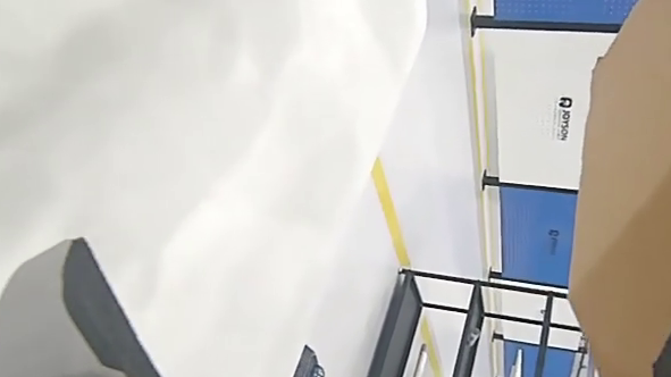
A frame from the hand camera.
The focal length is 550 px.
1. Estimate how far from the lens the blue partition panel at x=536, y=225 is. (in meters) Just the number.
4.694
